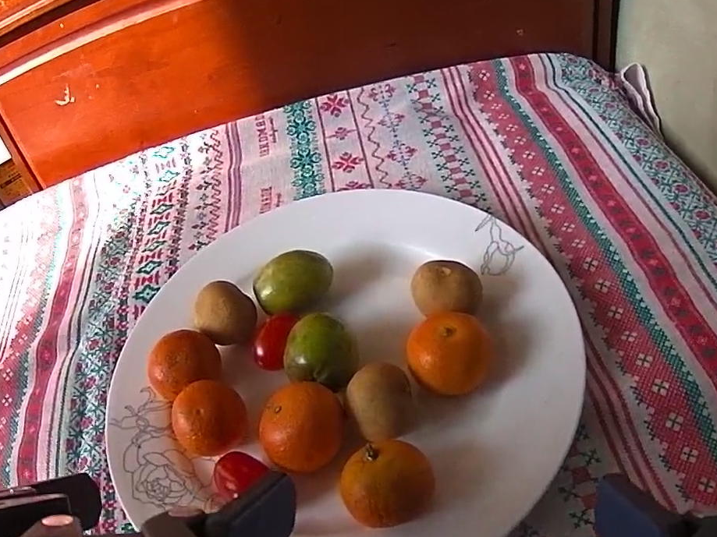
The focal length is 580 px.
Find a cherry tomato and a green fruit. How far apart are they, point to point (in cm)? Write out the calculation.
Cherry tomato: pixel (272, 337), depth: about 23.3 cm
Green fruit: pixel (294, 280), depth: about 24.2 cm
Difference across the image: about 2.5 cm
Depth difference = 24.2 - 23.3 = 0.9 cm
Total distance = sqrt(difference across the image^2 + depth difference^2) = sqrt(2.5^2 + 0.9^2) = 2.7 cm
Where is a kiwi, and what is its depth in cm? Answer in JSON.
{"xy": [225, 316], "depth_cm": 23.5}
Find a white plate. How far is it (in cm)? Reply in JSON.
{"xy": [498, 446], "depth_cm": 20.7}
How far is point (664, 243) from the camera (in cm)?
25.8
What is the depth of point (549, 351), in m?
0.224
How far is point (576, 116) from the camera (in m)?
0.332
